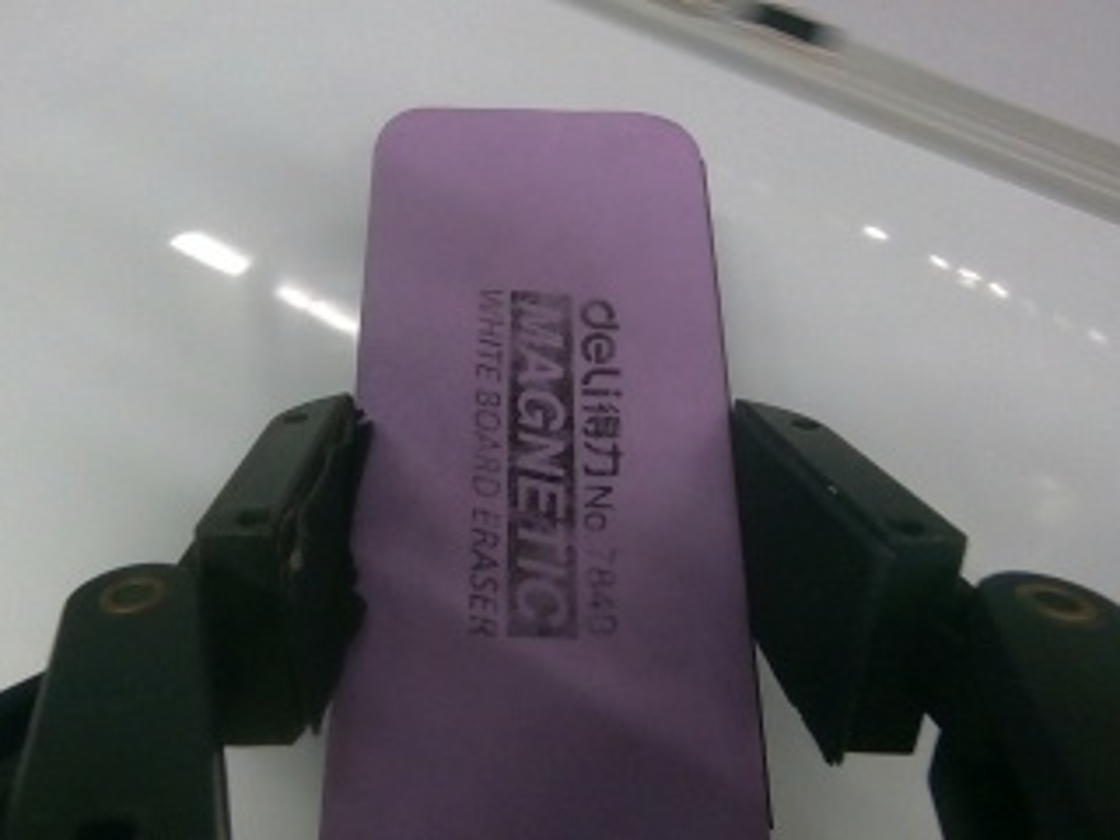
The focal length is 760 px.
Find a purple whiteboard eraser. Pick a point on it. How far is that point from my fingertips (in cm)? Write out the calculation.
Where the fingertips would meet: pixel (524, 464), depth ≈ 11.2 cm
Purple whiteboard eraser: pixel (544, 708), depth ≈ 8.0 cm
Forward = object depth − fingertip depth = 8.0 − 11.2 = -3.2 cm
Right of the fingertips ≈ 0.0 cm
Down from the fingertips ≈ 2.4 cm
Straight-line distance = √(forward² + right² + down²) = √((-3.2)² + 0.0² + 2.4²) = 4.0 cm
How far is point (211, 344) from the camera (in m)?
0.132
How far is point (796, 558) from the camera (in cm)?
7.7
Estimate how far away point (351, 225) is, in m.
0.141
